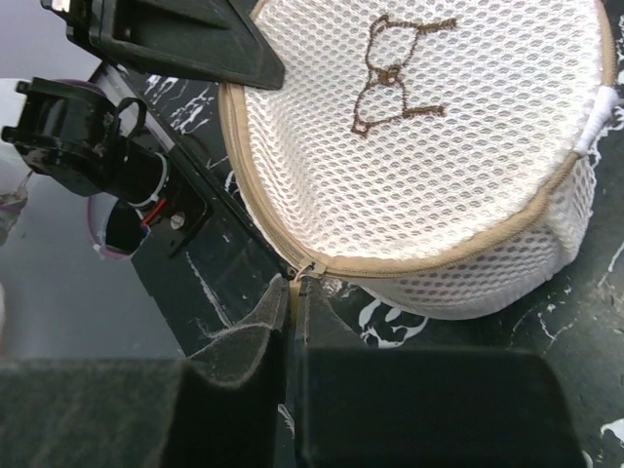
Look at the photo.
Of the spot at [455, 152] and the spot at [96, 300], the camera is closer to the spot at [455, 152].
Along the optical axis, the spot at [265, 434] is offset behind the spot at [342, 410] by 36 millimeters.
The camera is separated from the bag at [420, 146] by 160 millimeters.
